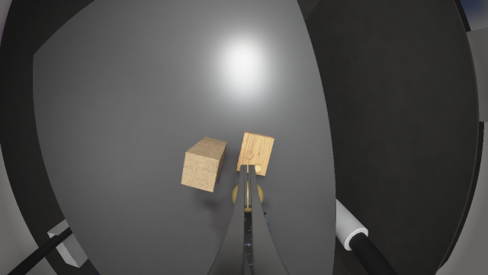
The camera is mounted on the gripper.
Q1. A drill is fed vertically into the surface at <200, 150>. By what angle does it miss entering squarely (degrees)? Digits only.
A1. 90

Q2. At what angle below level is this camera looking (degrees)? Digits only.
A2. 81

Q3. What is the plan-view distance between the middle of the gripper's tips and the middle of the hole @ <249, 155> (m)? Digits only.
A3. 0.048

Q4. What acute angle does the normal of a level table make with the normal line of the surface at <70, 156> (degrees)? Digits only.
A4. 0

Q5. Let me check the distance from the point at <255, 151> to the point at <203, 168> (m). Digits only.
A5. 0.145

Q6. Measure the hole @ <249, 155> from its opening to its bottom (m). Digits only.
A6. 0.006

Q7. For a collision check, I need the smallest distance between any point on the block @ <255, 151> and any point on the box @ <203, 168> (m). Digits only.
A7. 0.030

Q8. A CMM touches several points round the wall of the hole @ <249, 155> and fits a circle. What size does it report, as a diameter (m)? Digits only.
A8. 0.017

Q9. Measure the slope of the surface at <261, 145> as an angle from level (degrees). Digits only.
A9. 0

